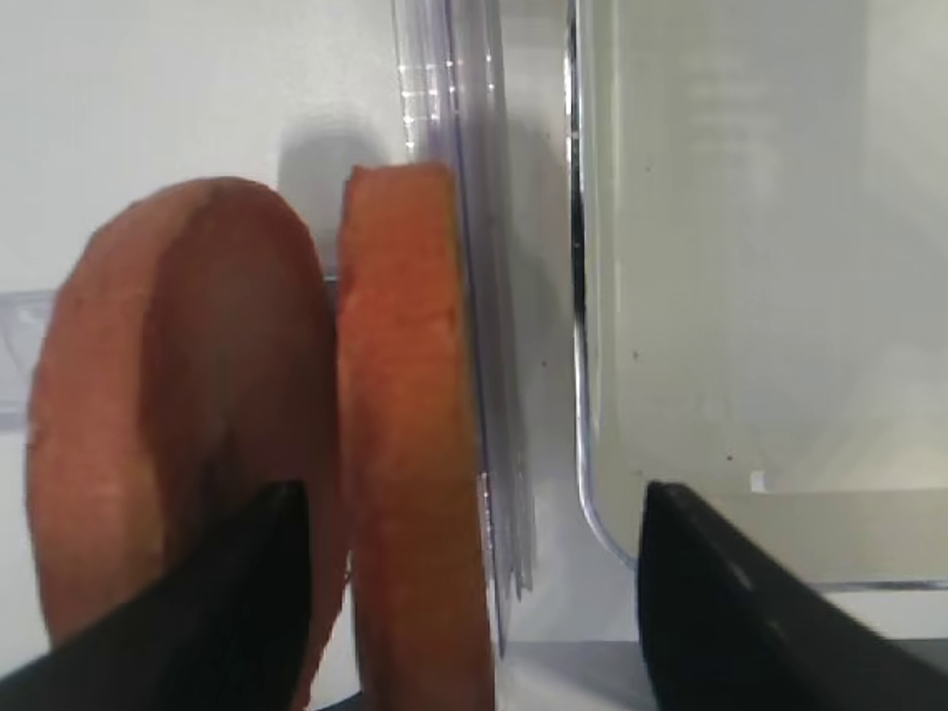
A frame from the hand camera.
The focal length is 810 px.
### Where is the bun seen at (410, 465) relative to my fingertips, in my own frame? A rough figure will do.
Left by 0.01 m, up by 0.02 m, back by 0.02 m

